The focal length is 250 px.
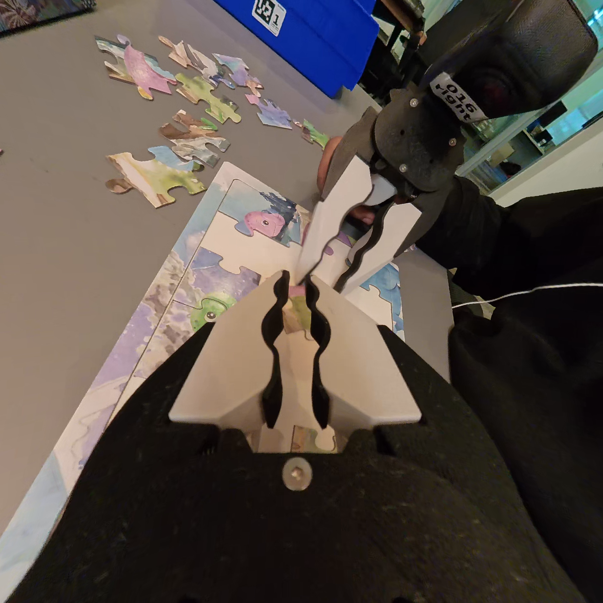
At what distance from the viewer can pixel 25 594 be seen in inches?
1.56

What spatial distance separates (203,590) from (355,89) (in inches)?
26.29

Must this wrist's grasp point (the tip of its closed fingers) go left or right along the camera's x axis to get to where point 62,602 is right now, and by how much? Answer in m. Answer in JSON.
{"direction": "left", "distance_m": 0.035}

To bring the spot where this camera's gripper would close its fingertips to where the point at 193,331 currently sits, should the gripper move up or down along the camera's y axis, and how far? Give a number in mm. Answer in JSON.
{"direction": "down", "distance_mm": 32}

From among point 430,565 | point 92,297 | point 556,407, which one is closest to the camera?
point 430,565

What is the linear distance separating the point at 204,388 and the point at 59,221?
14.1cm

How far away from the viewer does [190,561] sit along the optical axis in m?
0.04

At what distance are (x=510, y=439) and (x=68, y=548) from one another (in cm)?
27.0

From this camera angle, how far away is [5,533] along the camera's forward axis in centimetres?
8.8

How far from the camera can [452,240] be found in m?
0.35

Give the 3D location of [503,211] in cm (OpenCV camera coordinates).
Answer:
(29.9, -13.4, 37.5)

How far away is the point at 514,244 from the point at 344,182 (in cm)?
30.7

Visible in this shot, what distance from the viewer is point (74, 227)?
14.0 centimetres

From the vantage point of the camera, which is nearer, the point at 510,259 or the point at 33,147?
the point at 33,147

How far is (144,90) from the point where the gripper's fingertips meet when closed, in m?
0.22

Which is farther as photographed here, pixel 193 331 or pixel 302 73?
pixel 302 73

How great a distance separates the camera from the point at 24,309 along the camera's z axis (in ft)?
0.38

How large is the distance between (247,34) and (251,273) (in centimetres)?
39.5

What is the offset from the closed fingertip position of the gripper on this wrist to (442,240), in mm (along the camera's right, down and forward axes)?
(196, -70, 198)

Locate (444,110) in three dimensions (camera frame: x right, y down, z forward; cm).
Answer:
(10.2, -13.6, 18.0)

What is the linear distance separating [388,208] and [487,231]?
10.31 inches

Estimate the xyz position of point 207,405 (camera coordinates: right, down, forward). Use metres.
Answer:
(-0.025, 0.028, 0.067)

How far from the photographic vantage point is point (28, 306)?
0.12 meters

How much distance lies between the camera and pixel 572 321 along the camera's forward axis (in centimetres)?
23.2

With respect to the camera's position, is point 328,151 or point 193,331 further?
point 328,151

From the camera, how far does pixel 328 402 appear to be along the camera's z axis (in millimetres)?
72

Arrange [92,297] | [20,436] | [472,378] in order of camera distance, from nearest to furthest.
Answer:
[20,436], [92,297], [472,378]
